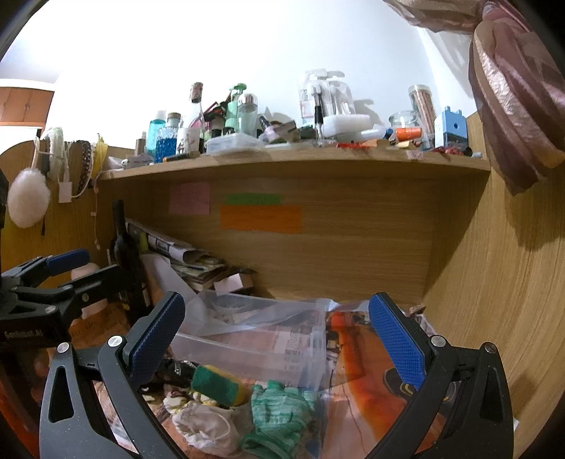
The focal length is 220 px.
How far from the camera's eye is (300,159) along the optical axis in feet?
0.851

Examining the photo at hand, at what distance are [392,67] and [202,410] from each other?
74.0 cm

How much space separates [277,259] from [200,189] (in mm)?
274

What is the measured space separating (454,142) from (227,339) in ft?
1.778

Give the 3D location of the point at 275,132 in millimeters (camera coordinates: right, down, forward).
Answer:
(-3, -124, 248)

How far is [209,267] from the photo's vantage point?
18.99 inches

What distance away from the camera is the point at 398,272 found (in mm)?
445

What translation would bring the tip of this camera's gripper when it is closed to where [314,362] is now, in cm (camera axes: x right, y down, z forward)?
(4.9, 13.8, 12.6)

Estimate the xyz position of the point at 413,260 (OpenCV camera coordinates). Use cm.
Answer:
(31.1, 6.2, 42.9)

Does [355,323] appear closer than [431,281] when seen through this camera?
No

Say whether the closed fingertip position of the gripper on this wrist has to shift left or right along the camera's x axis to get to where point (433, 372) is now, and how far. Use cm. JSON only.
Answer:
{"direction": "right", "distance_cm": 5.0}

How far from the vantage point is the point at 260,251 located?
53.2 cm

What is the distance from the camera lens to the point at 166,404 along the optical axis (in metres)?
0.195

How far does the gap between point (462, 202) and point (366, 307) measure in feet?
1.066

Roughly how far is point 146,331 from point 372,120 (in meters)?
0.539

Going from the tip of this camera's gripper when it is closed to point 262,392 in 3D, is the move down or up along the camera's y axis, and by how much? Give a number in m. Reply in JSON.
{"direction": "down", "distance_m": 0.155}

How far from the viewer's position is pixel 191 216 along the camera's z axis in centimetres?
57.1

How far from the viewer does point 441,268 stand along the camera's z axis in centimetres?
35.2

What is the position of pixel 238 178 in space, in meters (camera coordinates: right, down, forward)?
(-0.097, -0.135, 0.513)

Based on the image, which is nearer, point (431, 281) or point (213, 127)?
point (431, 281)

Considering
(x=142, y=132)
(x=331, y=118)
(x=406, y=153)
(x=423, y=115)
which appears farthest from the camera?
(x=142, y=132)

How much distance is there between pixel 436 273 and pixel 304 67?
58.6 cm

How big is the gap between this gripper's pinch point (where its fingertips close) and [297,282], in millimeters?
400

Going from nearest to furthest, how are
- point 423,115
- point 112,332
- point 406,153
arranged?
point 406,153 < point 423,115 < point 112,332

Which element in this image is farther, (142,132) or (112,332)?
(142,132)

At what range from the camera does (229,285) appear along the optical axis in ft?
1.587

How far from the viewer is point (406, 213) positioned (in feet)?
1.379
